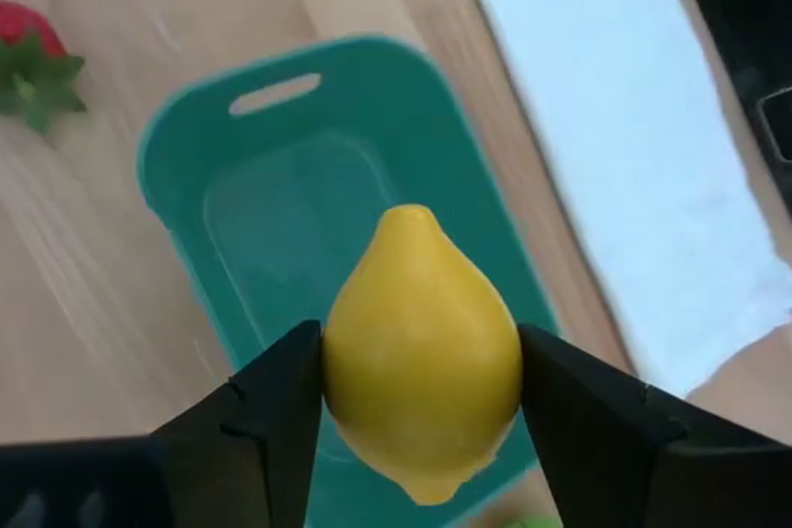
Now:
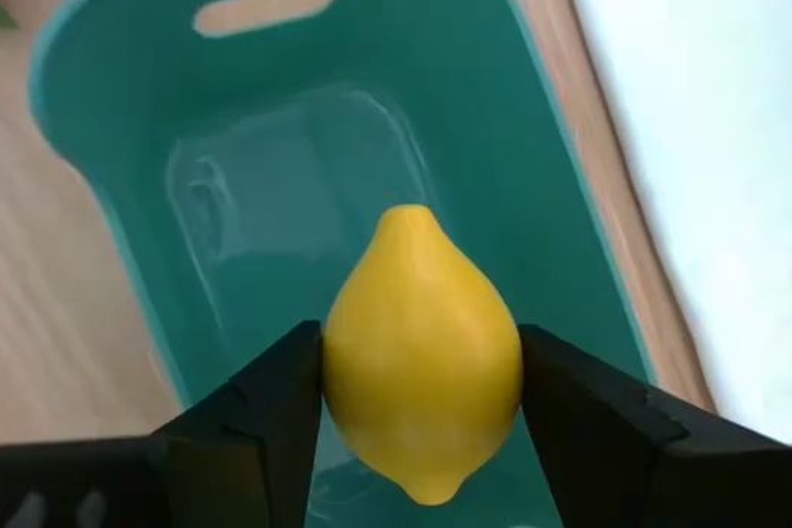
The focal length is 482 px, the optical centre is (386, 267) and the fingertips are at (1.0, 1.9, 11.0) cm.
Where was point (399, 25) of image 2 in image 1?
[368, 96]
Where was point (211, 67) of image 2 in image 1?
[237, 135]
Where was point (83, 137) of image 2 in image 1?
[159, 191]
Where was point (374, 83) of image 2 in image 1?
[352, 132]
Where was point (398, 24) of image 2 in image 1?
[367, 95]
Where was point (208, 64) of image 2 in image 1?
[236, 133]
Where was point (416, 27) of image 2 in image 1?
[380, 97]
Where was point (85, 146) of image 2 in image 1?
[161, 197]
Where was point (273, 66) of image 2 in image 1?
[279, 127]
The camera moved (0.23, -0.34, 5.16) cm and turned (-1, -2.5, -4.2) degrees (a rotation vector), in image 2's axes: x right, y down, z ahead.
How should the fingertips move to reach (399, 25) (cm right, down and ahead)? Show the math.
Same point in image 1: (368, 96)
Lens distortion: small
Without the rotation = (368, 96) rotated by (1, 2.5, 4.2) degrees = (402, 86)
Shift in y = 86 - 25 = 61 px
Pixels from centre = 86 - 267 = -181 px
Depth = (focal length * move down - pixels from centre * move ahead) / shift = (482 * (-0.34) - (-181) * 5.16) / 61 = (-163.88 - (-933.96)) / 61 = 770.08 / 61 = 12.6 cm
Right of the camera = (x - centre x) * depth / focal length = (399 - 386) * 12.6 / 482 = 0.3 cm
Down from the camera = (y - centre y) * depth / focal length = (25 - 267) * 12.6 / 482 = -6.3 cm
From the fingertips = (right, down, depth) - fingertips = (0.3, -6.3, 12.6) - (1.0, 1.9, 11.0) = (-0.7, -8.2, 1.6) cm
Between the fingers? no
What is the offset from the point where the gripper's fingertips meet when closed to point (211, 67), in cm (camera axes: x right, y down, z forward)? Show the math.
Same point in image 1: (237, 135)
Lens distortion: small
Without the rotation = (237, 135) rotated by (1, 2.5, 4.2) degrees = (269, 118)
Shift in x = 269 - 211 = 58 px
Pixels from centre = 269 - 386 = -117 px
Depth = (focal length * move right - pixels from centre * move ahead) / shift = (482 * 0.23 - (-117) * 5.16) / 58 = (110.86 - (-603.72)) / 58 = 714.58 / 58 = 12.3 cm
Right of the camera = (x - centre x) * depth / focal length = (211 - 386) * 12.3 / 482 = -4.5 cm
Down from the camera = (y - centre y) * depth / focal length = (67 - 267) * 12.3 / 482 = -5.1 cm
From the fingertips = (right, down, depth) - fingertips = (-4.5, -5.1, 12.3) - (1.0, 1.9, 11.0) = (-5.5, -7.0, 1.3) cm
Between the fingers? no
